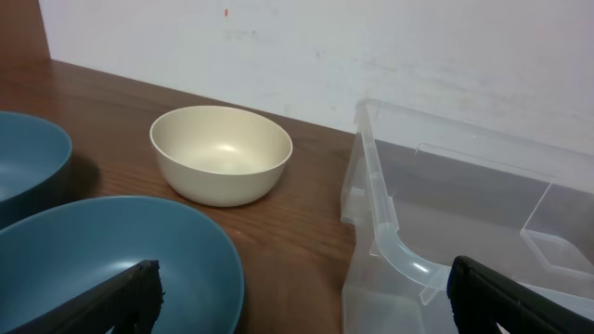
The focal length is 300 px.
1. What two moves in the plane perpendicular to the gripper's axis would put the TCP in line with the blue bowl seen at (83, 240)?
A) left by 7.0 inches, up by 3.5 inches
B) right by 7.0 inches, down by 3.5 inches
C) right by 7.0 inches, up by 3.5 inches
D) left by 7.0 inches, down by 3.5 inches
D
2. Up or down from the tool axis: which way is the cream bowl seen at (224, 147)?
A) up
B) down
B
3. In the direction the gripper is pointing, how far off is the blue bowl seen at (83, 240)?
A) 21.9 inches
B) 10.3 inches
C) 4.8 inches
C
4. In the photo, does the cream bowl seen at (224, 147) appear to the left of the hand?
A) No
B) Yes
B
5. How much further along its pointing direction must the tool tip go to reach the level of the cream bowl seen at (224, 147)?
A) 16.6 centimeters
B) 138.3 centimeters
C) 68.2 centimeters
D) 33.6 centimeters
D
